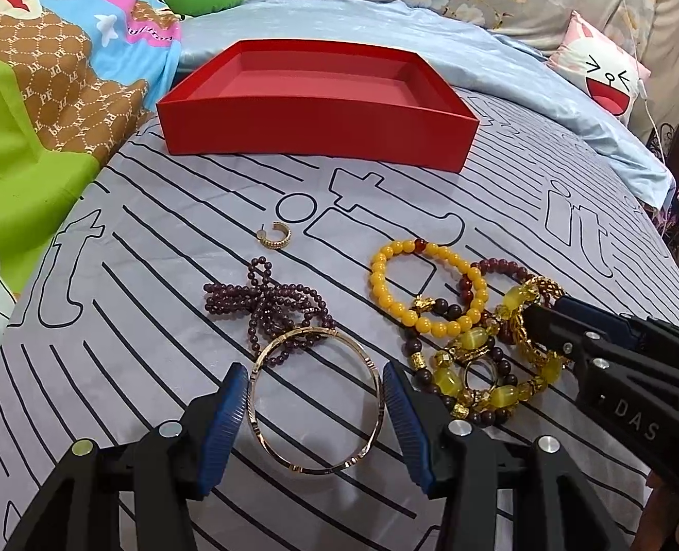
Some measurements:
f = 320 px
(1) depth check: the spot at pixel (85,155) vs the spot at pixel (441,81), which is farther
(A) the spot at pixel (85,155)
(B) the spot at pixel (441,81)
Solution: (B)
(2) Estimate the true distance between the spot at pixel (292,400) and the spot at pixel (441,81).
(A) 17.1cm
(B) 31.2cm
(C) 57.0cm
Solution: (B)
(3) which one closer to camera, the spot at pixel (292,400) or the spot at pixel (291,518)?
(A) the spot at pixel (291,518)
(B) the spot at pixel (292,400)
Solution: (A)
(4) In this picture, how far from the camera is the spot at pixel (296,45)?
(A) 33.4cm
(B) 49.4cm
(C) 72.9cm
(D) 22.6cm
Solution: (A)
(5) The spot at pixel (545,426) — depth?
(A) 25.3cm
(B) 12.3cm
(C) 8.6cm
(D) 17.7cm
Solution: (B)
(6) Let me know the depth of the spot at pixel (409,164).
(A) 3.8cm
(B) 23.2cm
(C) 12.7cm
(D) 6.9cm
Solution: (B)
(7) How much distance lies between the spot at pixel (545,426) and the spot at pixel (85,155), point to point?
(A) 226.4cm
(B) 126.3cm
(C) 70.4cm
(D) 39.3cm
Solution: (D)
